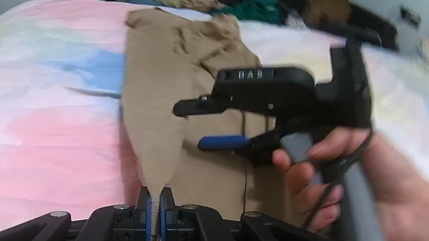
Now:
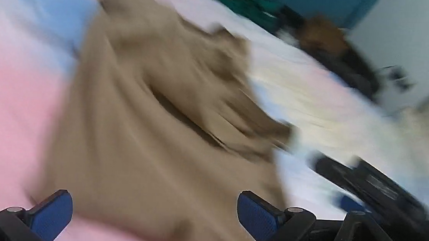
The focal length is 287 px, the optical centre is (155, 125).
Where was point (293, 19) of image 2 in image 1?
[293, 3]
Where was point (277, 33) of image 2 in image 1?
[284, 22]
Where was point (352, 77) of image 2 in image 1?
[365, 35]
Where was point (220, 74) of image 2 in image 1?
hidden
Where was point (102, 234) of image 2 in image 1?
hidden
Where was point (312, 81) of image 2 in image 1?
[327, 53]
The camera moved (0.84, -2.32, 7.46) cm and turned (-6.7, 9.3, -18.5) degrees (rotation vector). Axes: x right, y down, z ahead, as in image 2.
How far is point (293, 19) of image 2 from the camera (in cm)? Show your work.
Match in image 1: (293, 3)
Lens distortion: too large to triangulate
Depth by eye ≈ 172.9 cm
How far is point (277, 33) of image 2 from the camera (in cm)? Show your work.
Match in image 1: (284, 22)
Lens distortion: too large to triangulate
Depth by eye ≈ 135.0 cm
